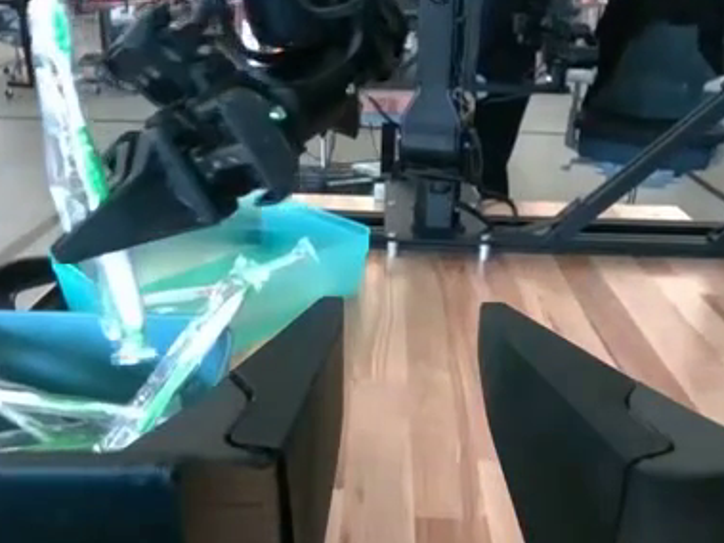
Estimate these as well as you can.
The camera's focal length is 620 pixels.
[request] How far would my fingertips travel in a straight line to get to the blue bin at [29, 368]? In m, please.
[reply] 0.418 m
